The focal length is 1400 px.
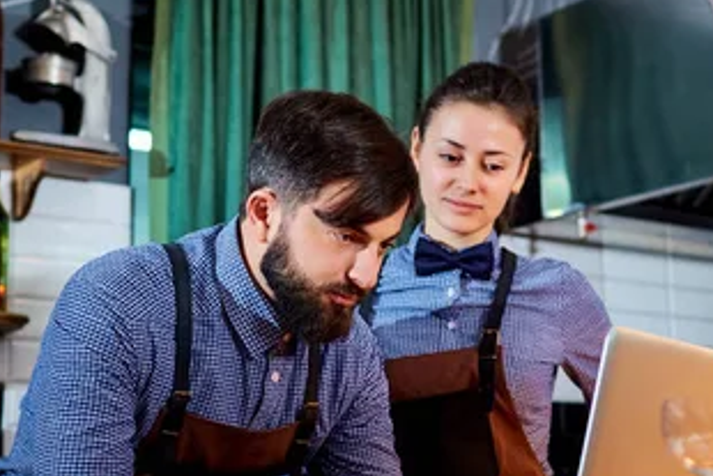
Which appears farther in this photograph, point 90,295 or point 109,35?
point 109,35

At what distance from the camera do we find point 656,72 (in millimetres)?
3873

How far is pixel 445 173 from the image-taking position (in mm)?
2562

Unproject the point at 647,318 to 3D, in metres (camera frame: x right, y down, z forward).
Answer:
(0.94, 0.26, 4.48)

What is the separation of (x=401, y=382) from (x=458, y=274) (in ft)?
0.76

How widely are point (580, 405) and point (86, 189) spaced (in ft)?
5.39

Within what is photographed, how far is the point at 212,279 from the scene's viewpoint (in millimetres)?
1885

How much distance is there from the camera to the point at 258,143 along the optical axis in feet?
6.38

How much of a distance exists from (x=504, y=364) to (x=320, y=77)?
1.47 metres

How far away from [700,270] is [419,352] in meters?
2.42

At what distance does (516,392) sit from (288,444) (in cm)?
76

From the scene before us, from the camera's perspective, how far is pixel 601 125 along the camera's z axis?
3949mm

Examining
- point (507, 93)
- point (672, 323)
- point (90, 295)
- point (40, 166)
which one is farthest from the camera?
point (672, 323)

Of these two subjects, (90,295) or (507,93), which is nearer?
(90,295)

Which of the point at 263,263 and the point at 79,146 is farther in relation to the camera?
the point at 79,146

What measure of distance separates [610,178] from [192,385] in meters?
2.32

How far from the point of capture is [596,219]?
4209 millimetres

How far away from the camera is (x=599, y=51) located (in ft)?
13.2

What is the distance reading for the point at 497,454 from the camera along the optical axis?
2.47m

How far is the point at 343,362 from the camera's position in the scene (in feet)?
6.44

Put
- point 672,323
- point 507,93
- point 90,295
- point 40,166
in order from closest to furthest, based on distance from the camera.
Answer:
point 90,295, point 507,93, point 40,166, point 672,323

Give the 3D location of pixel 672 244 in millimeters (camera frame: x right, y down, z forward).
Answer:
(1049, 22, 4606)

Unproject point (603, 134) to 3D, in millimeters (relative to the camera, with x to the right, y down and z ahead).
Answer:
(697, -292, 3936)
